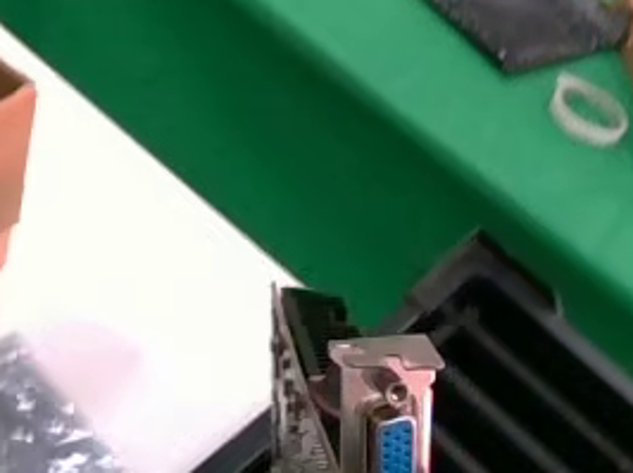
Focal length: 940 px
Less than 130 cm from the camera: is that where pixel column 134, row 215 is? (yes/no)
Yes
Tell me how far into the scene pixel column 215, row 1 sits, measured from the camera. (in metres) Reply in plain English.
Measured from the camera, pixel column 215, row 1 is 1.009 m away.
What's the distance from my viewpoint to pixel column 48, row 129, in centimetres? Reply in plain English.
From the lens, pixel column 48, row 129 is about 73.0 cm away.
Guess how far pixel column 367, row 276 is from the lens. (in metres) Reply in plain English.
Looking through the camera, pixel column 367, row 276 is about 1.047 m away.
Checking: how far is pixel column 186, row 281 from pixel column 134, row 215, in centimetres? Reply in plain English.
distance from pixel column 186, row 281 to pixel column 134, row 215 is roughly 6.9 cm
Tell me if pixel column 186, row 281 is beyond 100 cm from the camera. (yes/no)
No
